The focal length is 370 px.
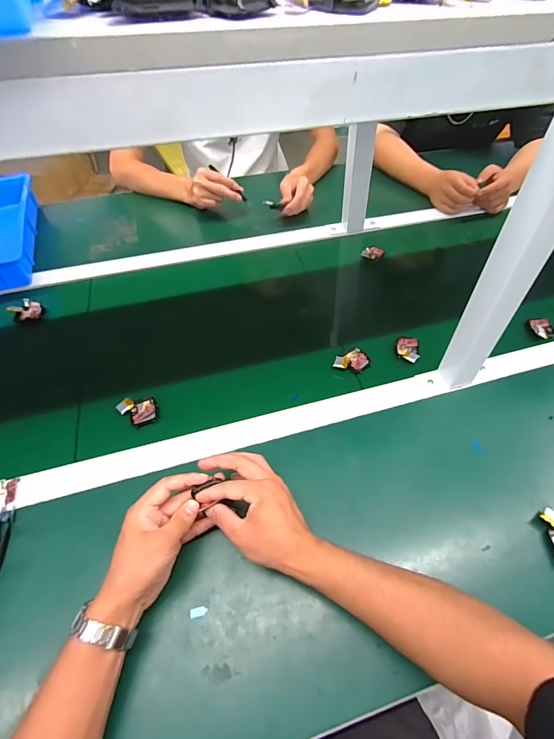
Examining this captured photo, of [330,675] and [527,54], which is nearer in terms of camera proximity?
[527,54]

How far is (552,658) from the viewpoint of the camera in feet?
0.911

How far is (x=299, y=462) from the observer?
49.0 centimetres

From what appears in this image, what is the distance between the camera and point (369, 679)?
33.9cm

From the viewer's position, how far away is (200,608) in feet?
1.309

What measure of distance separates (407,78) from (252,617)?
496mm

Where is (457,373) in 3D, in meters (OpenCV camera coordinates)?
(0.263, 0.007, 0.507)

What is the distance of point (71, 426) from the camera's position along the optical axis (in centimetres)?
54.6

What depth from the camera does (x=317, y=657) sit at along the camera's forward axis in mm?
363

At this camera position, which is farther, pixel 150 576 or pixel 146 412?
pixel 146 412

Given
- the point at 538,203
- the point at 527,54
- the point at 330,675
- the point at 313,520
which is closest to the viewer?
the point at 527,54

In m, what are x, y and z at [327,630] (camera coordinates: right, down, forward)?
(0.055, 0.267, 0.374)

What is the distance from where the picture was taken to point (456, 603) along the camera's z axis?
322mm

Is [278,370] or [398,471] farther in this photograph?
[278,370]

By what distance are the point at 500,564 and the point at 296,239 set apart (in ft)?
2.262

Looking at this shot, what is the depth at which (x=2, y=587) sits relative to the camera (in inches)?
17.01

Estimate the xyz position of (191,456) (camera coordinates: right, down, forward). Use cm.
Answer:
(-10.7, 11.5, 49.9)

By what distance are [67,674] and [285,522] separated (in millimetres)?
214

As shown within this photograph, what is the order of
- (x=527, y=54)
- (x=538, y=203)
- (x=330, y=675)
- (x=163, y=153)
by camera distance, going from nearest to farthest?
(x=527, y=54)
(x=538, y=203)
(x=330, y=675)
(x=163, y=153)

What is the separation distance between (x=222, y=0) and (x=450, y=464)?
0.498 meters

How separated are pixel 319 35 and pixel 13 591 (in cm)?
58.1

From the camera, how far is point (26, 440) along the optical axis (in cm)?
53.5

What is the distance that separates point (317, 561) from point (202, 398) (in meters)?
0.287
